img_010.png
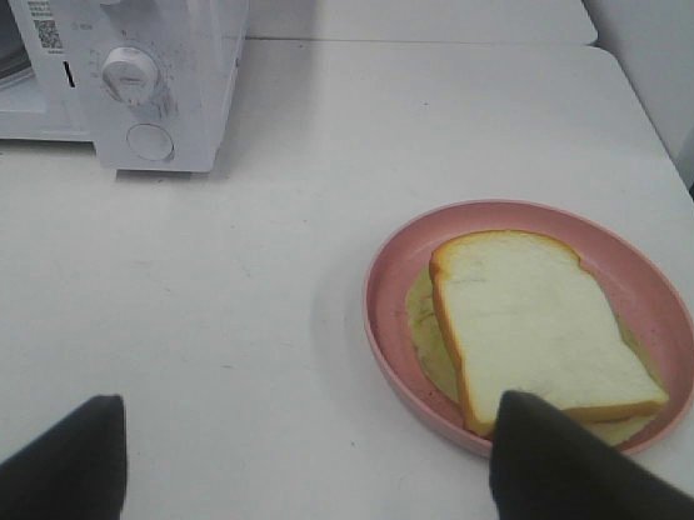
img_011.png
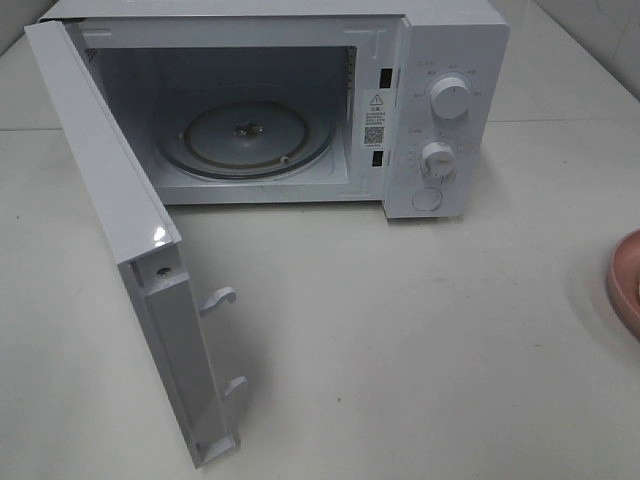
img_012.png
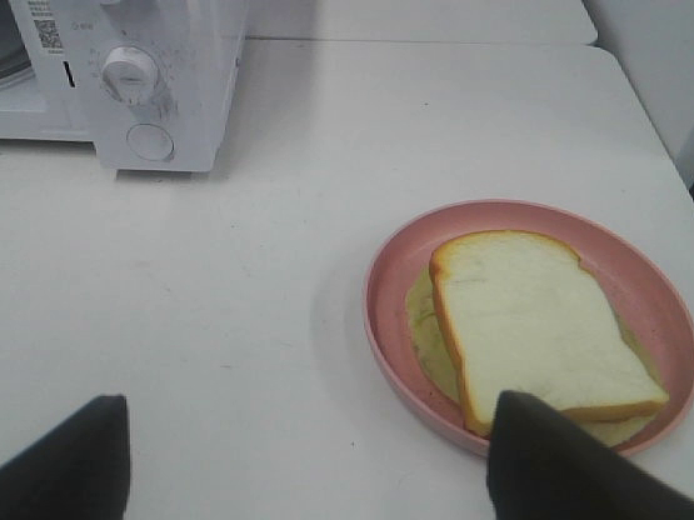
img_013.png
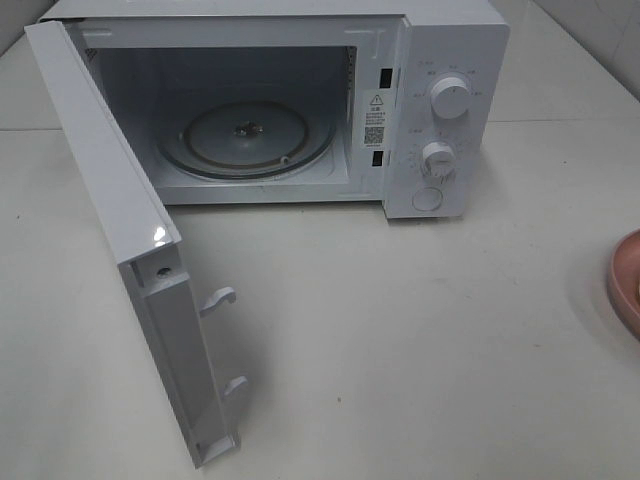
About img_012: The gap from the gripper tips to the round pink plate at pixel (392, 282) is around 33.2 cm.
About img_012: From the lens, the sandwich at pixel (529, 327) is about 37.3 cm away.
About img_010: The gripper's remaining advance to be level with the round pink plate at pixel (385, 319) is 28.5 cm.
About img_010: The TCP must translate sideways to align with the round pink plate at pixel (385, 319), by 5.8 cm to the right.
